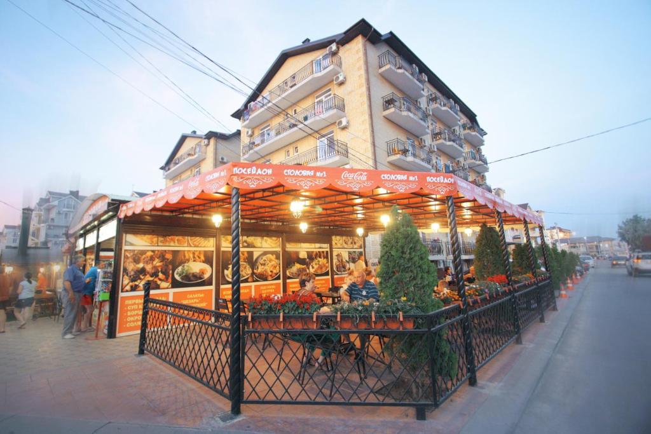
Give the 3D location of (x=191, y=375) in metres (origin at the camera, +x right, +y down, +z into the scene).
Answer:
(-2.13, 2.51, 4.28)

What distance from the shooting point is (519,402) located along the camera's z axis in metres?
3.60

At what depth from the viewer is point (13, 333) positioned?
311 inches

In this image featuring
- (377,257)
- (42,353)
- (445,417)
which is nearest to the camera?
(445,417)

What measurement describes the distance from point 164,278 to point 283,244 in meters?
4.54

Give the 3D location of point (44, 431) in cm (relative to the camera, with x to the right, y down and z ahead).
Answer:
(-322, 245, 309)

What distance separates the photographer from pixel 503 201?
23.3 feet

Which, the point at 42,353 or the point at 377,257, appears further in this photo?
the point at 377,257

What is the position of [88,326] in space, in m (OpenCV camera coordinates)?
(-7.29, 3.38, 8.33)

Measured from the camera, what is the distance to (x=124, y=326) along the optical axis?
7.36 meters

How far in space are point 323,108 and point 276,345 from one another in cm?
1539

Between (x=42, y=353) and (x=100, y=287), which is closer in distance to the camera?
(x=42, y=353)

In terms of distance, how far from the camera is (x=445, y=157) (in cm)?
2478

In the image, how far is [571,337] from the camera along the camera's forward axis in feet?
21.7

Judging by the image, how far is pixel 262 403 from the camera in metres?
3.35

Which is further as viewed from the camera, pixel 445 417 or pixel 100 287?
pixel 100 287

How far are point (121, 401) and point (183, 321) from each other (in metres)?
1.24

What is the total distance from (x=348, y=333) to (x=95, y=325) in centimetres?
950

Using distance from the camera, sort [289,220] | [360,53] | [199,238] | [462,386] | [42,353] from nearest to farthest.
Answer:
[462,386] → [42,353] → [199,238] → [289,220] → [360,53]

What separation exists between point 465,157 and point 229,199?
91.6ft

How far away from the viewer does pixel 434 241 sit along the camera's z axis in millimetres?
25641

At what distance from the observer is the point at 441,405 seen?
3.54m

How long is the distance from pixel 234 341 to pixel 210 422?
2.97ft
